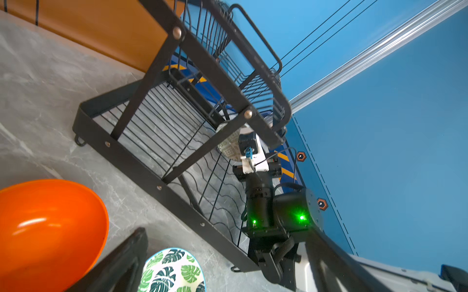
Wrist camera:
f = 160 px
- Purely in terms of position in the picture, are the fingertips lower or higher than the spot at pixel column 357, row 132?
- lower
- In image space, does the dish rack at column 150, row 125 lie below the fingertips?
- no
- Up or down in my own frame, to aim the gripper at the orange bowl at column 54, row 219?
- down
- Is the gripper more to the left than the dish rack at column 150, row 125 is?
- no
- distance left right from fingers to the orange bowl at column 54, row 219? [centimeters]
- left: 20.9 centimeters
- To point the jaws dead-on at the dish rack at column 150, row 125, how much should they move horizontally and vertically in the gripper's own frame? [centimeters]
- left: 17.6 centimeters, down: 4.3 centimeters
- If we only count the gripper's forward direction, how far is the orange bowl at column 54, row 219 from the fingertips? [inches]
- roughly 2.9 inches
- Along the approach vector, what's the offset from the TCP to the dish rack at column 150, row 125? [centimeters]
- roughly 28.3 centimeters
